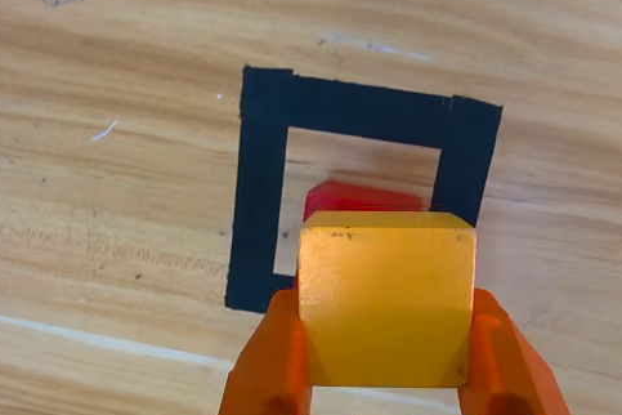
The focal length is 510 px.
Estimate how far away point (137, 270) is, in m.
0.230
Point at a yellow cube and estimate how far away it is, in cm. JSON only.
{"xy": [385, 276], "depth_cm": 11.8}
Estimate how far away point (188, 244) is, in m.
0.223
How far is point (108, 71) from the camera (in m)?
0.205
